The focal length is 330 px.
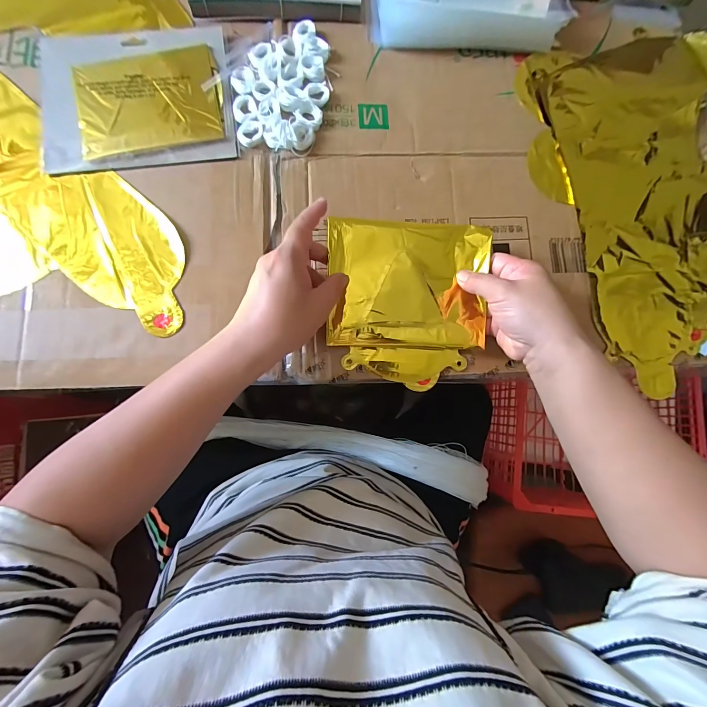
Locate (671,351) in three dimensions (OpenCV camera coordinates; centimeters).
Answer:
(34.0, -0.2, 35.0)

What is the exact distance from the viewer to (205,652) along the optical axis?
162 mm

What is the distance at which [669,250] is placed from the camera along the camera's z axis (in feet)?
1.207

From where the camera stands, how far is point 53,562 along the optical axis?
0.197m

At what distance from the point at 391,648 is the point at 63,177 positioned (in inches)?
19.82

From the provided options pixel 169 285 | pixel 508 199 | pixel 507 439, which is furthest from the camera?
pixel 507 439

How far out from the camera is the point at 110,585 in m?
0.232

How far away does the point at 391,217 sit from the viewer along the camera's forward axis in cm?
35.5

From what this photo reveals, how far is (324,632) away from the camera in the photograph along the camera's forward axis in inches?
7.14

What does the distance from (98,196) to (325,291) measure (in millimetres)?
271

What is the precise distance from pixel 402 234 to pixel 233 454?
1.312 ft

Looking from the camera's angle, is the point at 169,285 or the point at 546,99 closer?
the point at 169,285

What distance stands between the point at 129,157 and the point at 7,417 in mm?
722

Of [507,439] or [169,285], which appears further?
[507,439]

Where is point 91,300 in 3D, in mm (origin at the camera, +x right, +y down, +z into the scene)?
(-260, -52, 324)

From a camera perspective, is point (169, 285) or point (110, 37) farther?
point (110, 37)

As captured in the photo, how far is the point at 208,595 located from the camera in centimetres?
19.2

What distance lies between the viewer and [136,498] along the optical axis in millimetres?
247

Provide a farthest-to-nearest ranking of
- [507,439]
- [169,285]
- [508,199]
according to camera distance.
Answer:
[507,439] > [508,199] > [169,285]

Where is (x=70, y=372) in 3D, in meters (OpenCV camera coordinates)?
(-0.266, 0.018, 0.308)

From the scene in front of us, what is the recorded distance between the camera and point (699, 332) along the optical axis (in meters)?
0.351

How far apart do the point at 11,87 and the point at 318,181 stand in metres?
0.359

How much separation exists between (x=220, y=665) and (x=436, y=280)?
0.313 m
